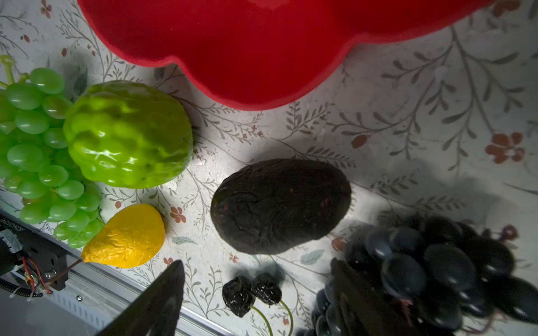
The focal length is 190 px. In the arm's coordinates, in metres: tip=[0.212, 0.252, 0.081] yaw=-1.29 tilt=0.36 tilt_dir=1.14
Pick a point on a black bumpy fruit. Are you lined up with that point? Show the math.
Black bumpy fruit: pixel (280, 206)
Going straight down, the gripper lands at: (265, 249)
Gap right in the image ≈ 0.007 m
Gap up in the image ≈ 0.025 m
Image right, in the arm's axes = (cos(yaw), sin(yaw)) = (cos(-1.29), sin(-1.29)) = (0.277, -0.961)
Image up, in the arm's axes = (-sin(yaw), cos(yaw)) = (0.961, 0.277)
Move = gap right × image right + gap up × image up = 0.007 × (0.277, -0.961) + 0.025 × (0.961, 0.277) = (0.026, 0.000) m
New position = tip + move = (0.212, 0.252) + (0.026, 0.000) = (0.238, 0.252) m
Distance to move = √(0.026² + 0.000²) = 0.026 m
Lined up (within 0.02 m)? 0.026 ≥ 0.02, so no
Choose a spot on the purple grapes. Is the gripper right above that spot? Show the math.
Purple grapes: pixel (436, 262)
Going straight down, the gripper lands at: (265, 249)
Gap right in the image ≈ 0.083 m
Gap up in the image ≈ 0.007 m (measured parallel to the ground, though from here the point appears below the landing spot)
Image right, in the arm's axes = (cos(yaw), sin(yaw)) = (cos(-1.29), sin(-1.29)) = (0.277, -0.961)
Image up, in the arm's axes = (-sin(yaw), cos(yaw)) = (0.961, 0.277)
Move = gap right × image right + gap up × image up = 0.083 × (0.277, -0.961) + 0.007 × (0.961, 0.277) = (0.030, -0.078) m
New position = tip + move = (0.212, 0.252) + (0.030, -0.078) = (0.242, 0.174) m
Distance to move = √(0.030² + (-0.078)²) = 0.084 m
Lined up (within 0.02 m)? 0.084 ≥ 0.02, so no
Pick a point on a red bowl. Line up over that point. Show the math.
Red bowl: pixel (262, 58)
Going straight down, the gripper lands at: (265, 249)
Gap right in the image ≈ -0.009 m
Gap up in the image ≈ 0.102 m
Image right, in the arm's axes = (cos(yaw), sin(yaw)) = (cos(-1.29), sin(-1.29)) = (0.277, -0.961)
Image up, in the arm's axes = (-sin(yaw), cos(yaw)) = (0.961, 0.277)
Move = gap right × image right + gap up × image up = -0.009 × (0.277, -0.961) + 0.102 × (0.961, 0.277) = (0.096, 0.037) m
New position = tip + move = (0.212, 0.252) + (0.096, 0.037) = (0.308, 0.289) m
Distance to move = √(0.096² + 0.037²) = 0.103 m
Already lined up (within 0.02 m)? 0.103 ≥ 0.02, so no
